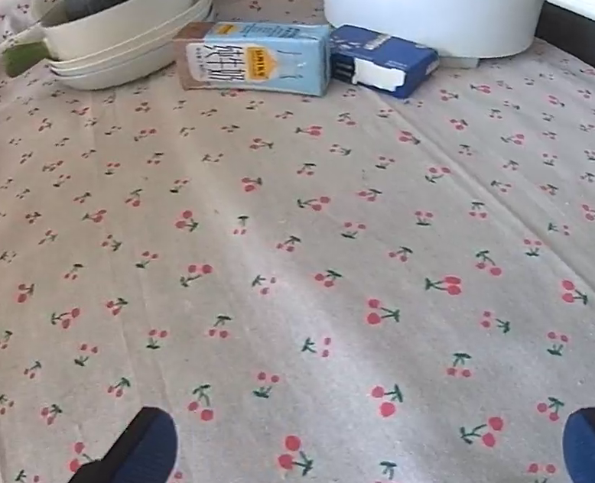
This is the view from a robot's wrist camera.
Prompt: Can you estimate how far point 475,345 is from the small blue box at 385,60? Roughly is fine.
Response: 233 mm

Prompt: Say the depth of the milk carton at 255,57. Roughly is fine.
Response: 327 mm

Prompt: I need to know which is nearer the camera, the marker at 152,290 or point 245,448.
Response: not in the image

